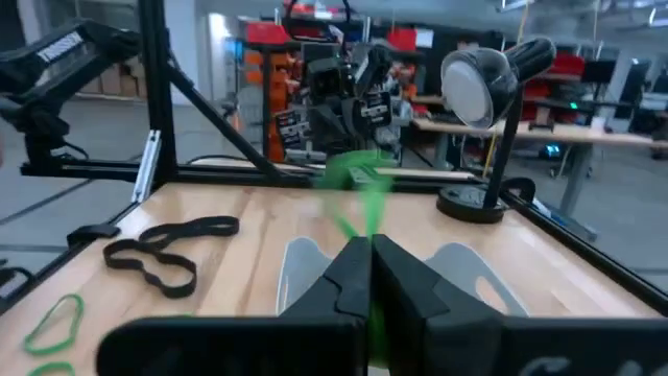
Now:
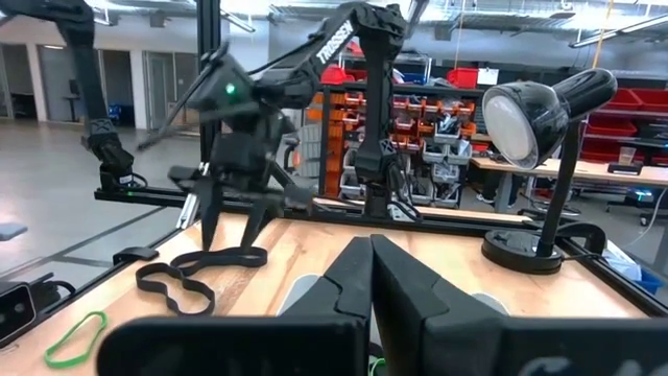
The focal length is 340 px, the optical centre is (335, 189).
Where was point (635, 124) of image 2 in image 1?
[548, 86]
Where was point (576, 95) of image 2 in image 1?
[524, 61]
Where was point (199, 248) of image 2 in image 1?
[164, 220]
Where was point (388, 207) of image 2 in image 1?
[349, 170]
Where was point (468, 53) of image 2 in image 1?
[404, 14]
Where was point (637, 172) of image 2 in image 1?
[550, 130]
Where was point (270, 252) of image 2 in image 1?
[241, 220]
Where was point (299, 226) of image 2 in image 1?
[263, 192]
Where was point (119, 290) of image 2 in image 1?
[88, 270]
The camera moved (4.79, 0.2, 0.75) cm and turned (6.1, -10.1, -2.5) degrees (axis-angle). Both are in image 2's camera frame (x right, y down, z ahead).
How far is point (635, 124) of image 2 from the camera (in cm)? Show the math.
Same point in image 1: (548, 86)
Lens distortion: small
Corrected for the turn = (548, 86) rotated by (-6.1, 10.1, 2.5) degrees = (639, 125)
Shift in x = 639 - 635 = 4 px, too small to triangulate
Estimated depth ~ 326.0 cm
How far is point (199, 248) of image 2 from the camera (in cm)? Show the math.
Same point in image 1: (164, 220)
Lens distortion: small
Corrected for the turn = (164, 220) rotated by (-6.1, 10.1, 2.5) degrees = (230, 248)
Shift in x = 230 - 199 = 31 px
Pixels from centre = 230 - 335 = -105 px
Depth = (focal length * move right - pixels from centre * move ahead) / shift = (340 * 4.79 - (-105) * 0.75) / 31 = (1628.6 - (-78.75)) / 31 = 1707.35 / 31 = 55.1 cm
